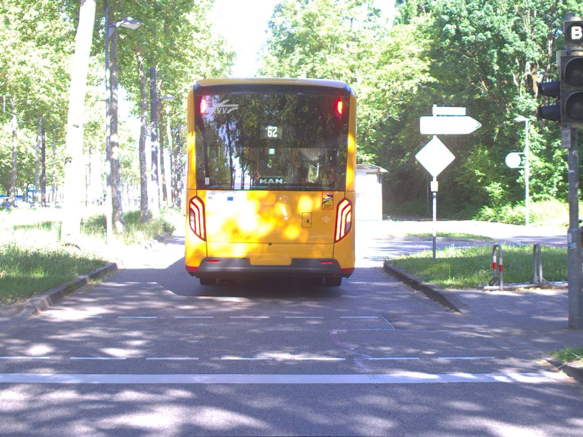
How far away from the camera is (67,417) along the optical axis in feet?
28.9

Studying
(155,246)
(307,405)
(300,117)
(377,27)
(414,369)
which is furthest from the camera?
(377,27)

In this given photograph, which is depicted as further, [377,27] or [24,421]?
[377,27]

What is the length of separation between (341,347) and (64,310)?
5.33 meters

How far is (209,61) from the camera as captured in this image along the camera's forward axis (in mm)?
54187

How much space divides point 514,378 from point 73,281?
10.4 m

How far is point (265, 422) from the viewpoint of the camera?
856 cm

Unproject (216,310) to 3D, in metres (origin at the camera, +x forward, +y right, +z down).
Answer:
(17.09, -1.02, 1.25)

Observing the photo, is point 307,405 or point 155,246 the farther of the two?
point 155,246

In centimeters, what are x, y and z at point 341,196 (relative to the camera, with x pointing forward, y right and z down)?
(1786, 72, -31)

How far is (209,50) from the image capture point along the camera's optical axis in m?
54.8

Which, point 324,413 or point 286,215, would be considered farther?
point 286,215

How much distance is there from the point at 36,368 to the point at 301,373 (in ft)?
7.77

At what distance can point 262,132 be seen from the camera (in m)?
17.9

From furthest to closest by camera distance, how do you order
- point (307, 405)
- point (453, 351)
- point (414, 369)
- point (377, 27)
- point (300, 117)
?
point (377, 27) → point (300, 117) → point (453, 351) → point (414, 369) → point (307, 405)

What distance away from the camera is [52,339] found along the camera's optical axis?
13.5m

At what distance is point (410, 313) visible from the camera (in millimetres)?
16782

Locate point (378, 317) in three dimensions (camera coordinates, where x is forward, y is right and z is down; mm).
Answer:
(16243, 1126, 1279)

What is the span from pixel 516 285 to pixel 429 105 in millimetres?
46868

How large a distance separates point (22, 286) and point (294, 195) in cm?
450

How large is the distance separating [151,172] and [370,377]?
40847 millimetres

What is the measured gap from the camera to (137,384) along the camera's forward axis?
10.5 meters

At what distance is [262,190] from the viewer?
1781cm
